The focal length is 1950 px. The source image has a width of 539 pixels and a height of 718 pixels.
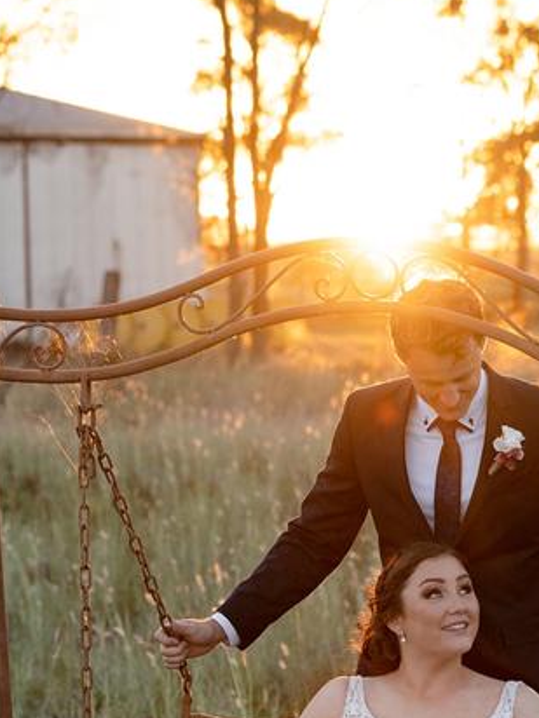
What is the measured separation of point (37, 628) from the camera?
352 inches

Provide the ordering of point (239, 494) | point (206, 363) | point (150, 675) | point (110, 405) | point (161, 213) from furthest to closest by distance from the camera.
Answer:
point (161, 213), point (206, 363), point (110, 405), point (239, 494), point (150, 675)

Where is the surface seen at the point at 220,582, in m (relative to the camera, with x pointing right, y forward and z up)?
(-0.22, 9.01, -1.03)

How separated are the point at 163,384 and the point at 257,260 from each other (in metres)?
13.5

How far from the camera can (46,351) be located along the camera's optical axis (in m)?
4.63

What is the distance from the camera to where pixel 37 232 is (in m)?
28.3

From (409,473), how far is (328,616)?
4.36 metres

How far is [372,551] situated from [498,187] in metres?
22.1

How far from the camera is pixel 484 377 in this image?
4.79 meters

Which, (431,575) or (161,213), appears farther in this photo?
(161,213)

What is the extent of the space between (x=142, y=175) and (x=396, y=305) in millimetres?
25192

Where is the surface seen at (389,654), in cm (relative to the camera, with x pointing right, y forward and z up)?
(28, 446, -68)

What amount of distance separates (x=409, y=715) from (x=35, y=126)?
24990 millimetres

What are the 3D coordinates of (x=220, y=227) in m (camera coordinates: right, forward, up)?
(-0.82, 33.07, 2.22)

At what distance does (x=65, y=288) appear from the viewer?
28319 millimetres

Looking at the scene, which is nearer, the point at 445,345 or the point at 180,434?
the point at 445,345

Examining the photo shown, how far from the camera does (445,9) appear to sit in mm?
31321

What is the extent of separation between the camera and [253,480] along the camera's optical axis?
11.4 metres

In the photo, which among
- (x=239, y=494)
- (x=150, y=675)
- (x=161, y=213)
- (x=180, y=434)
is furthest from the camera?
(x=161, y=213)

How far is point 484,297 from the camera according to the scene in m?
4.41

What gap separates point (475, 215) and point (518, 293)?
1.61 meters

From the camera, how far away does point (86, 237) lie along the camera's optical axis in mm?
28590

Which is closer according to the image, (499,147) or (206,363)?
(206,363)
